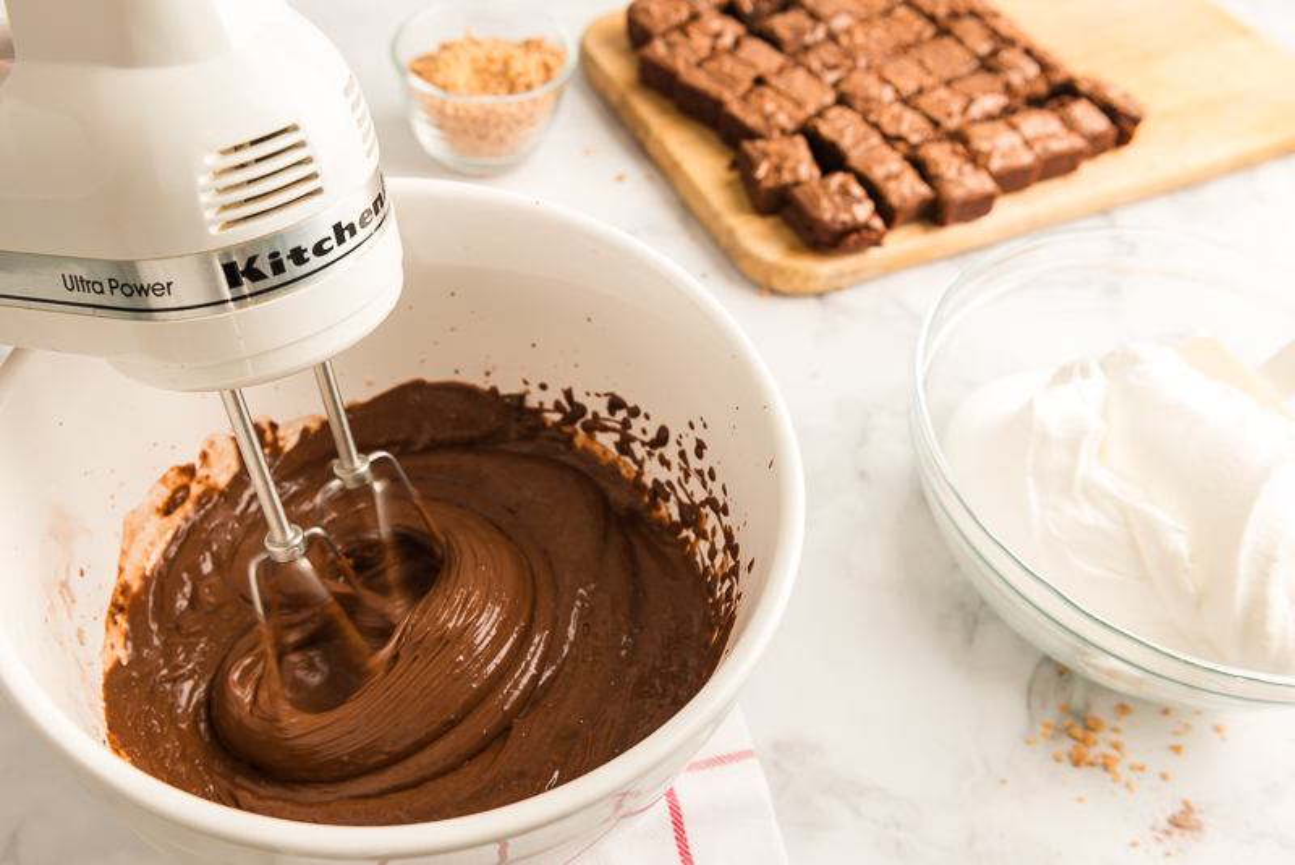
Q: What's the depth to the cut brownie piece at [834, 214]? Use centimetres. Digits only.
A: 49
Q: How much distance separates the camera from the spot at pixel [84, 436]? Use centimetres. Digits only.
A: 34
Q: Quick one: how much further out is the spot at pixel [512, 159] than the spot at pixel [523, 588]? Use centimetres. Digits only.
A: 16
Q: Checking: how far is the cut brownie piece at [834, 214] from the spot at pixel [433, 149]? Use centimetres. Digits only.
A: 16
